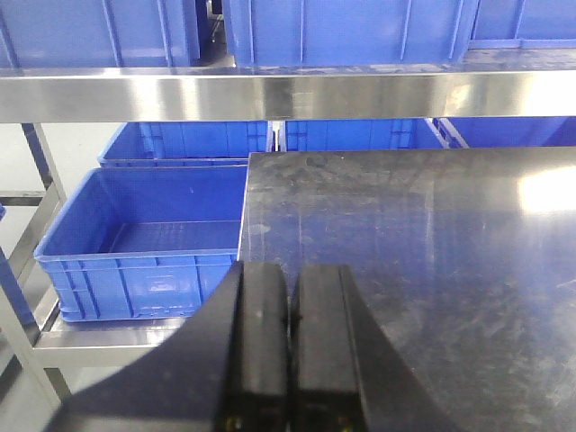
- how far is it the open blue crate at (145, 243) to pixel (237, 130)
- Roughly 52.7 centimetres.
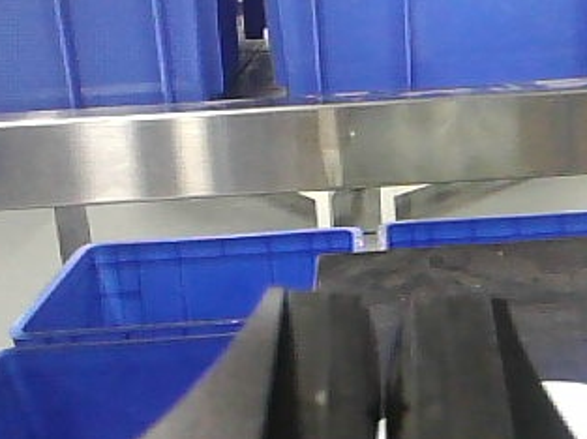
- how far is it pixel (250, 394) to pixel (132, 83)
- Roughly 61.0 centimetres.
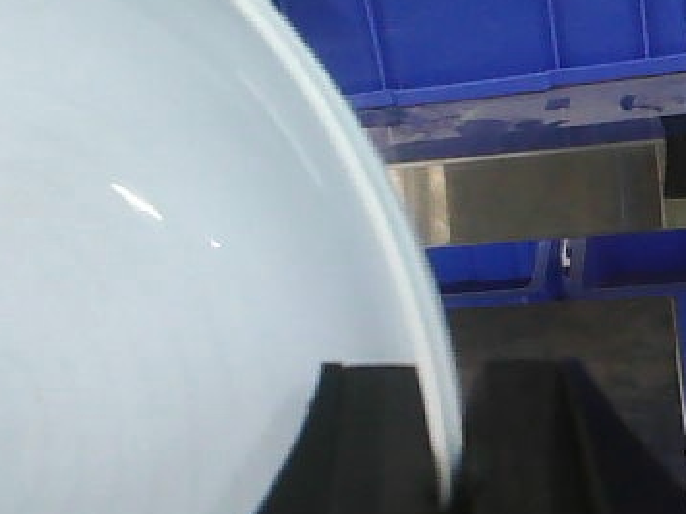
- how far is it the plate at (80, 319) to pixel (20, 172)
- Roughly 2.5 centimetres.
